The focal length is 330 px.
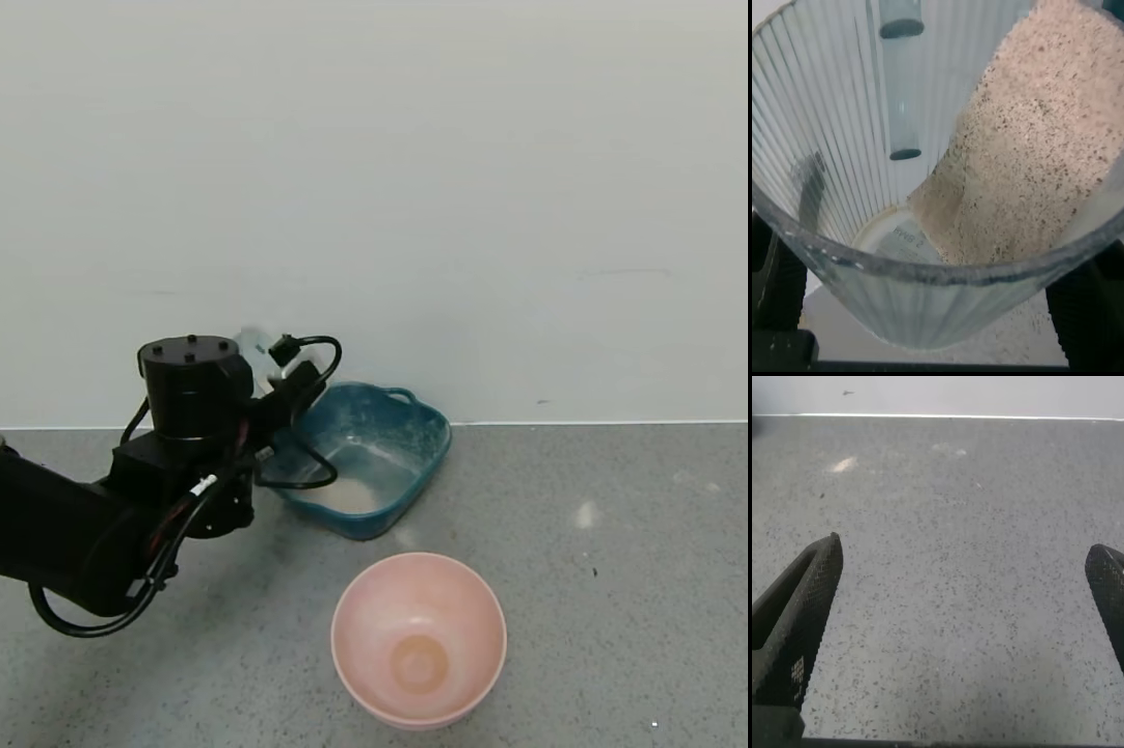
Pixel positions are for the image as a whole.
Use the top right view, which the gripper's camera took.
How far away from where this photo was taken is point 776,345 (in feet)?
0.18

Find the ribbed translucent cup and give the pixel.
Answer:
(825, 134)

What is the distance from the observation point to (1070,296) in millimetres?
92

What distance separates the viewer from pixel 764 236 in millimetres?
83

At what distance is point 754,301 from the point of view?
0.07 metres

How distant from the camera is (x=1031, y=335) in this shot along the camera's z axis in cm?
30.4
